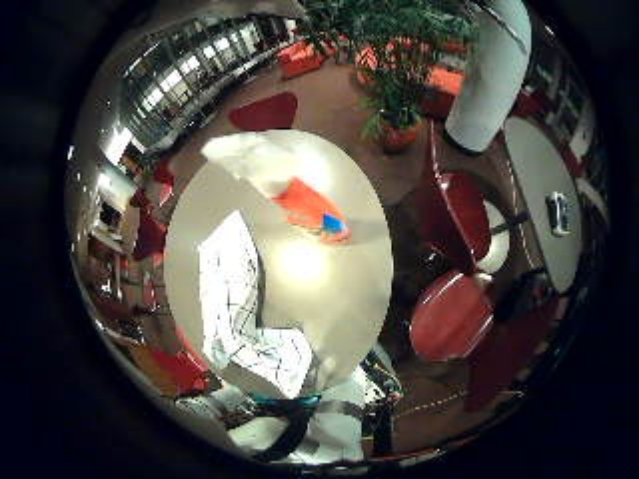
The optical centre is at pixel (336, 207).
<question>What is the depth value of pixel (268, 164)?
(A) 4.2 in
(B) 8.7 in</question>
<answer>(A) 4.2 in</answer>
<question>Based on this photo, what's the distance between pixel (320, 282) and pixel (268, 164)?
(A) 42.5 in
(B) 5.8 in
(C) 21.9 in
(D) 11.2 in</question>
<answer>(D) 11.2 in</answer>
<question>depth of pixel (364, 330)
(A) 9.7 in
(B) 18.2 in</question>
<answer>(A) 9.7 in</answer>
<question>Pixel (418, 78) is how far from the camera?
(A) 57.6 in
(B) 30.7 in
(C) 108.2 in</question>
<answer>(B) 30.7 in</answer>
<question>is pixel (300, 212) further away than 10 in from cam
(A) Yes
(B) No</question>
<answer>(B) No</answer>
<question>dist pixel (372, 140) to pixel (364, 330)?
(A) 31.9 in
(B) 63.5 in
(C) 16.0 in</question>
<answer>(B) 63.5 in</answer>
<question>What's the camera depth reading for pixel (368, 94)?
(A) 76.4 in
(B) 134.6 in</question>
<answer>(A) 76.4 in</answer>
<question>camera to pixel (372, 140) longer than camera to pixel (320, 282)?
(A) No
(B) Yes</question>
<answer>(B) Yes</answer>
